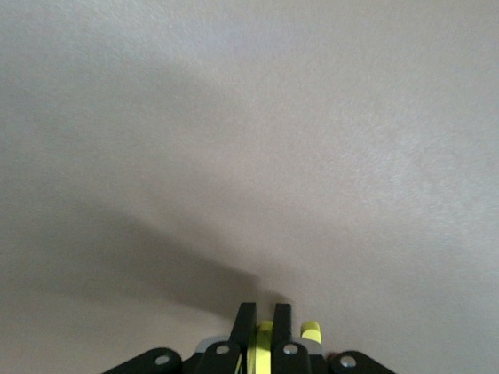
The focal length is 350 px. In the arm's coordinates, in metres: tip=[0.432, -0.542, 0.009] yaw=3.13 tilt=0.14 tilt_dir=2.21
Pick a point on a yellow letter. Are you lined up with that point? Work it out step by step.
Yellow letter: pixel (263, 346)
Where the gripper would land: (264, 318)
Error right in the picture ≈ -0.002 m
Error up in the picture ≈ 0.003 m
Picture right, in the arm's axes = (cos(yaw), sin(yaw)) = (cos(3.13), sin(3.13)) = (-1.000, 0.012)
Picture up, in the arm's axes = (-sin(yaw), cos(yaw)) = (-0.012, -1.000)
Move = error right × picture right + error up × picture up = -0.002 × (-1.000, 0.012) + 0.003 × (-0.012, -1.000) = (0.002, -0.003) m
Target = tip + move = (0.432, -0.542) + (0.002, -0.003) = (0.434, -0.545) m
Distance to move = √(0.002² + (-0.003)²) = 0.004 m
Lined up (within 0.02 m)? 0.004 < 0.02, so yes
